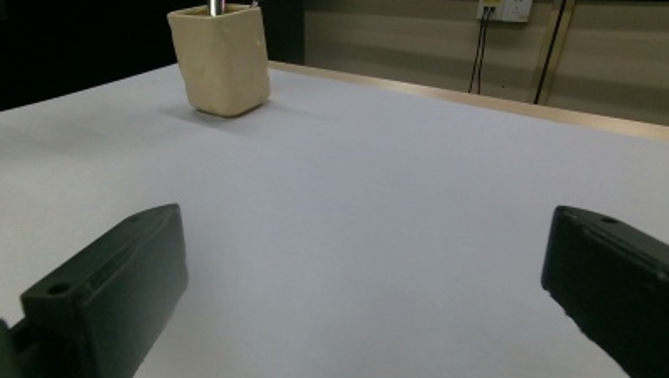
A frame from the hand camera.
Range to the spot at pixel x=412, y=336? 0.180 metres.
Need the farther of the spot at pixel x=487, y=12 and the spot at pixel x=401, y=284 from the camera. The spot at pixel x=487, y=12.
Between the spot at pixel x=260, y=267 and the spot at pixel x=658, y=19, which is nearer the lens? The spot at pixel x=260, y=267.
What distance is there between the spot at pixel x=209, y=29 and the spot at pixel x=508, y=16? 1.238 metres.
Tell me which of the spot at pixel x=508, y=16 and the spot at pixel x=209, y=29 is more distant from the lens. The spot at pixel x=508, y=16.
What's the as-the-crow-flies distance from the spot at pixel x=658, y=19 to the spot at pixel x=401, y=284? 1.404 metres.
